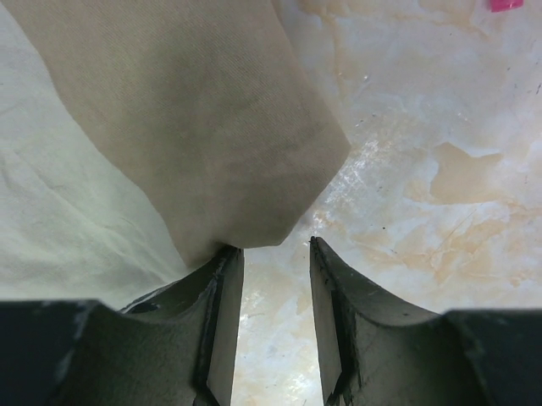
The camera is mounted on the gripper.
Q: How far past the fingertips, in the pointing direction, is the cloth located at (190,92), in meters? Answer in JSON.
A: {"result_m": 0.012}
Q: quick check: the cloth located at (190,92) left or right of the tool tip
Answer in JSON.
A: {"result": "left"}
